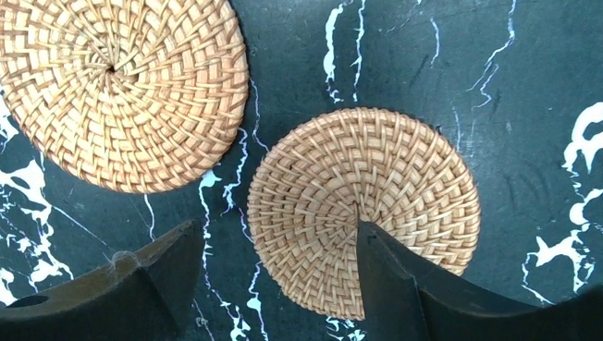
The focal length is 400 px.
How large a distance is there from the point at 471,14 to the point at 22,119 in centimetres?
18.5

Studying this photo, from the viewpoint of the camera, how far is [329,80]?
0.157 metres

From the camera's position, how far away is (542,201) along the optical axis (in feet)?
0.538

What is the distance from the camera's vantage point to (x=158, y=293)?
10.0 centimetres

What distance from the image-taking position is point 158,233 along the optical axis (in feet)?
0.623

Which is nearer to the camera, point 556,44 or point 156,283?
point 156,283

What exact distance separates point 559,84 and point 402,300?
0.375 feet

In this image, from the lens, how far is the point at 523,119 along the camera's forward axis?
15.4 cm

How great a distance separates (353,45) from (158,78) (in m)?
0.077

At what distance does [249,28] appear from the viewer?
15.4 cm

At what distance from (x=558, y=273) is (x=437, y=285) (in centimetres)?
12.4

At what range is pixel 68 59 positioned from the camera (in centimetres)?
15.9

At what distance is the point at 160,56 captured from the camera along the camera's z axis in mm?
156

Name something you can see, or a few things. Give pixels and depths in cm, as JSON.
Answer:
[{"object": "woven coaster", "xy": [113, 72], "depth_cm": 16.2}]

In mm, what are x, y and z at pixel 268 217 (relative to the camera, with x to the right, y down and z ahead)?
(-14, 20, 167)

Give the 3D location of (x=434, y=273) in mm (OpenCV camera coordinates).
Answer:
(31, 24, 92)

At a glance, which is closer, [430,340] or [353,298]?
[430,340]

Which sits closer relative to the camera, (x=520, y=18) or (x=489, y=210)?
(x=520, y=18)
